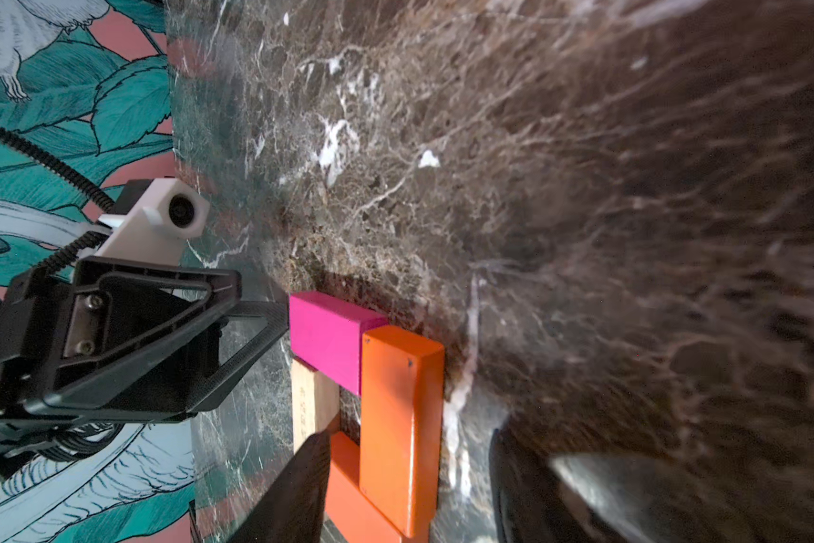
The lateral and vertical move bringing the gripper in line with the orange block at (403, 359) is 0.2 centimetres to the left and 1.5 centimetres up.
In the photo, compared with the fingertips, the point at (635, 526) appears lower.
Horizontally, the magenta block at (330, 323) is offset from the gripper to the left.
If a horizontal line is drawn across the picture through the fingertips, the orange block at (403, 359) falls above it.
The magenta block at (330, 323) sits 13.5 centimetres from the camera.
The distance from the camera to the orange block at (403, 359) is 10.5 centimetres.
